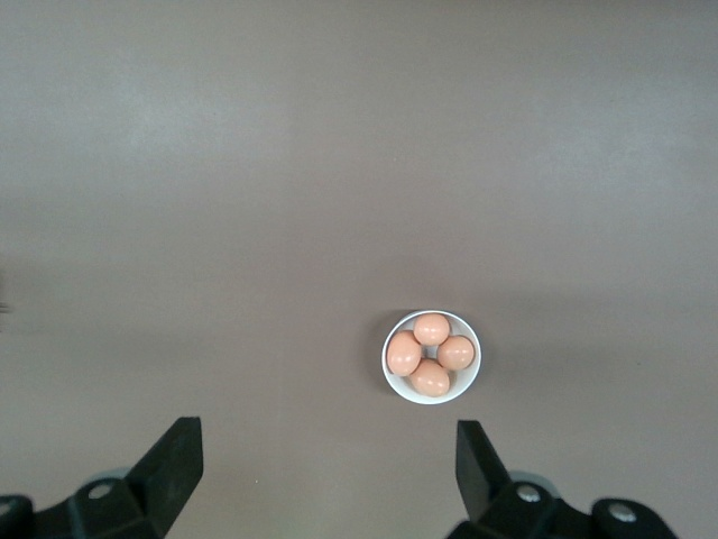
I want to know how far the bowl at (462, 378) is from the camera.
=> 20.9 inches
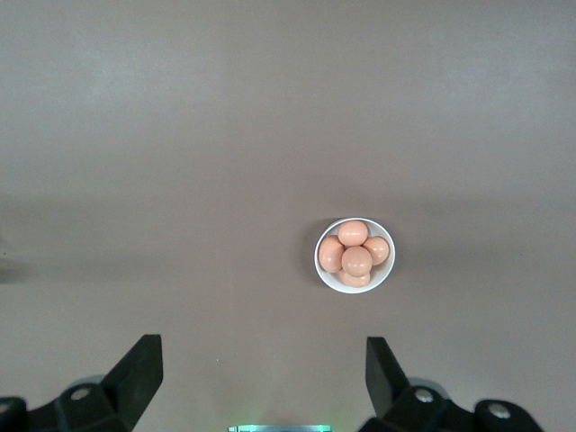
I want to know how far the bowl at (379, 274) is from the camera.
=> 20.7 inches
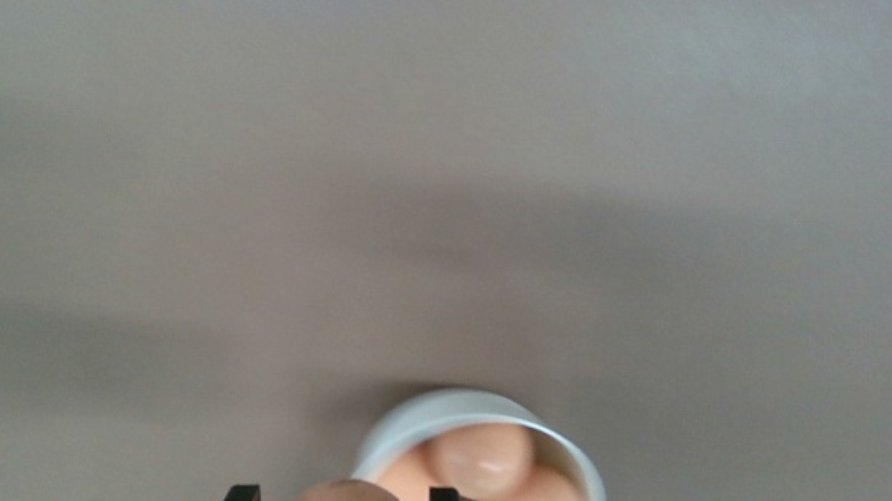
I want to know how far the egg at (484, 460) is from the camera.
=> 10.5 inches
